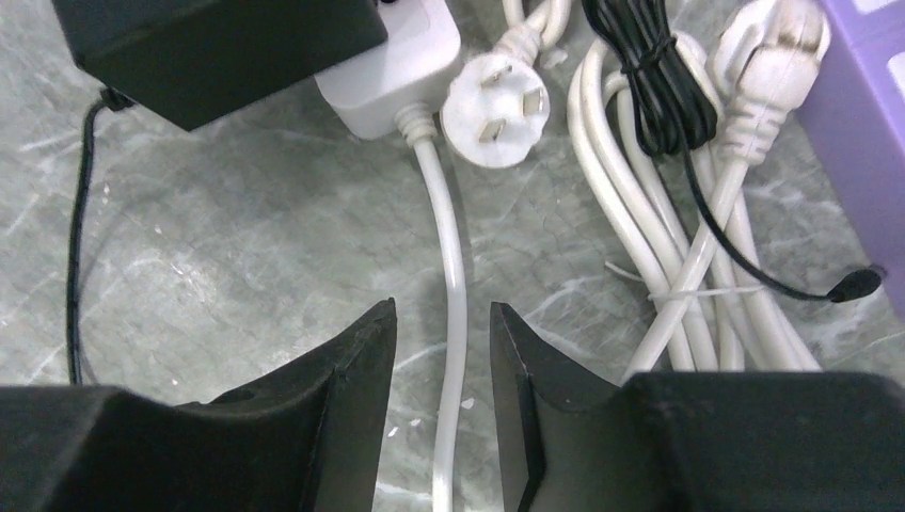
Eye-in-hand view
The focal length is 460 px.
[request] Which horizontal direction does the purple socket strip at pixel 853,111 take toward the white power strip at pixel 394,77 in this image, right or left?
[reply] left
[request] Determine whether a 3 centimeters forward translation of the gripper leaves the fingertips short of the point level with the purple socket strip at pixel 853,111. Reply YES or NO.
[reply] YES
